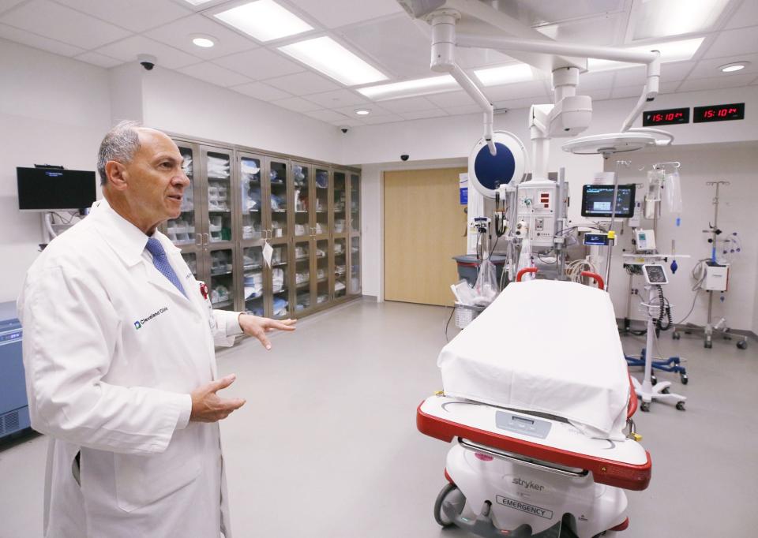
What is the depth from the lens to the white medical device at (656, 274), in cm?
335.5
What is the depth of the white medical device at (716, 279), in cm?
455.9
